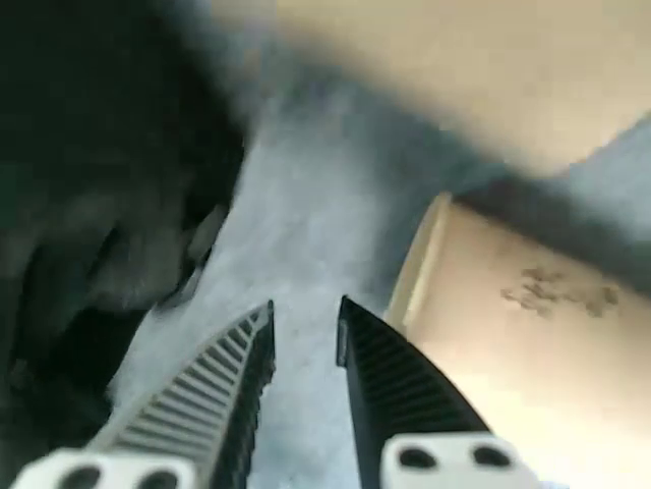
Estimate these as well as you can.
Query: Find the distance between pixel <373, 383> and the camera. Answer in centimeters. Leave out the unit.
Result: 9.7
Query: Between pixel <338, 247> and pixel <323, 468>, which is nearer the lens?
Result: pixel <338, 247>
Query: For this image, is the camera closer to pixel <587, 250> or not, when compared with pixel <290, 269>?
Result: yes
